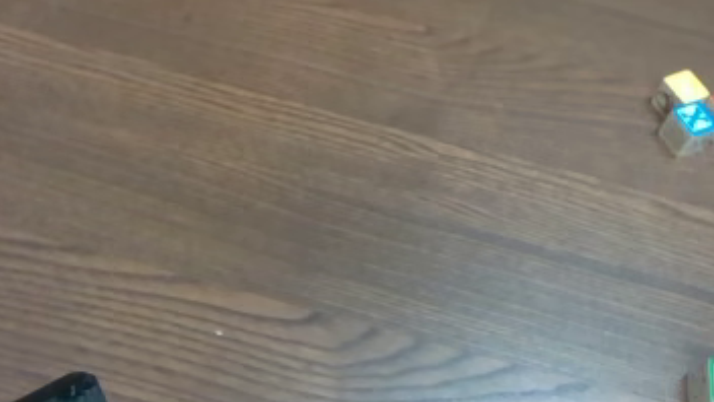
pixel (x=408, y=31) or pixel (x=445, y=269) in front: Pixel (x=445, y=269).
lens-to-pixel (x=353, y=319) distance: 43.4 centimeters.
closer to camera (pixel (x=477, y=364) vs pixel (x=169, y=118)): Pixel (x=477, y=364).
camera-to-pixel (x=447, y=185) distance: 49.1 centimeters.
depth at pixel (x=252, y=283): 44.6 centimeters.
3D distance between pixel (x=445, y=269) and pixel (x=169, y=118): 23.6 centimeters.
